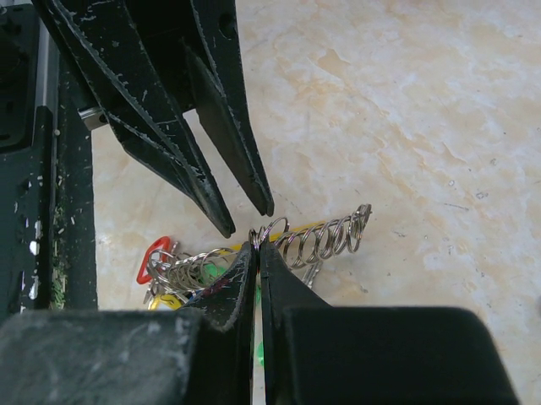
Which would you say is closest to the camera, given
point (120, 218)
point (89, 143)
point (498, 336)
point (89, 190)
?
point (498, 336)

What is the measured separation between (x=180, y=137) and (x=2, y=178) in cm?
24.2

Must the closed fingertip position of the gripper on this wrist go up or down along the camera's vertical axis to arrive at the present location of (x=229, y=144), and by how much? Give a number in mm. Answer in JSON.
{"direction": "up", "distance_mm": 47}

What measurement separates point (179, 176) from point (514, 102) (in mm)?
328

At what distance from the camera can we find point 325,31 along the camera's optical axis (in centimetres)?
35.8

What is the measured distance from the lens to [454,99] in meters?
0.32

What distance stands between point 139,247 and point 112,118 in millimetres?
126

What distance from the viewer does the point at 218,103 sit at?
0.14m

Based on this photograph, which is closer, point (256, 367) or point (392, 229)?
point (256, 367)

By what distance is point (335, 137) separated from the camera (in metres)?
0.30

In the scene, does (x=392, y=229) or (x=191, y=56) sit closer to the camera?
(x=191, y=56)

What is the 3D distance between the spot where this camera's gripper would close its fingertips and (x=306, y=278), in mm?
102

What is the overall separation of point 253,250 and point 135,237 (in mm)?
155

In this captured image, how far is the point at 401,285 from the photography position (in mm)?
238

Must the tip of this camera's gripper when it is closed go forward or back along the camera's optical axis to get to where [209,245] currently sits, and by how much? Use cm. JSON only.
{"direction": "forward", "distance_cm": 10.4}

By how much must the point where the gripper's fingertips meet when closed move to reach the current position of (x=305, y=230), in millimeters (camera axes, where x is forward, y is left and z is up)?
(99, -30, 1)

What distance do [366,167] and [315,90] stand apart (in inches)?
3.77

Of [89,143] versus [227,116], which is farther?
[89,143]

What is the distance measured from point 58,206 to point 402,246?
0.29m

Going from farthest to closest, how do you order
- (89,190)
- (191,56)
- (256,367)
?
(89,190)
(191,56)
(256,367)

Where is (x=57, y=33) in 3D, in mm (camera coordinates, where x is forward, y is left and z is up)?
(128, 84, 68)

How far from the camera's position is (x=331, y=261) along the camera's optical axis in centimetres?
24.6

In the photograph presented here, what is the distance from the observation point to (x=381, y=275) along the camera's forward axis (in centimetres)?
24.2

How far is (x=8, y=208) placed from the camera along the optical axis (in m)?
0.27

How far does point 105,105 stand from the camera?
0.15m

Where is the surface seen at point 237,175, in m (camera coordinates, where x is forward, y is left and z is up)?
(0.161, 0.016, 0.014)

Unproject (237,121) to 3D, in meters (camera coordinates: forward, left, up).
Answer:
(0.137, 0.014, 0.035)
